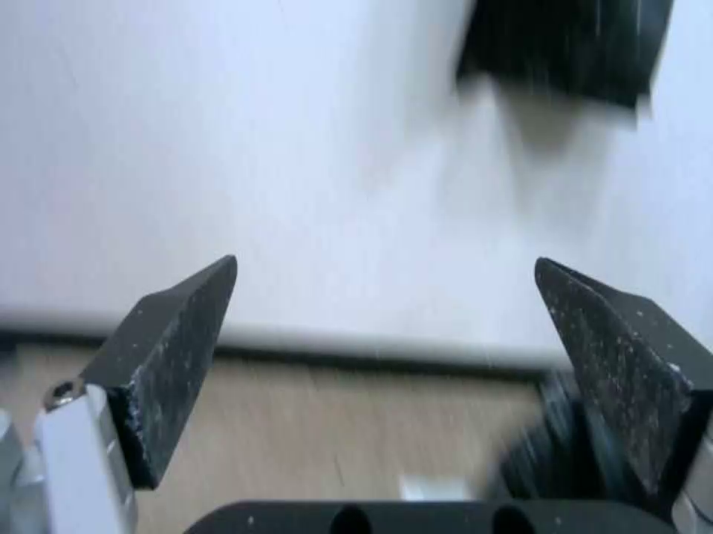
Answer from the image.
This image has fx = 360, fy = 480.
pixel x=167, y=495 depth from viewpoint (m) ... 0.494
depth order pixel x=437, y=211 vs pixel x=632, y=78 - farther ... pixel x=437, y=211
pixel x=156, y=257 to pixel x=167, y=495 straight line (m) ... 0.260
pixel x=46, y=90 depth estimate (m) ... 0.478
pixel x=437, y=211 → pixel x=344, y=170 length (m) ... 0.146
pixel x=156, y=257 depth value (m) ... 0.560
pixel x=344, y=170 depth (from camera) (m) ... 0.522
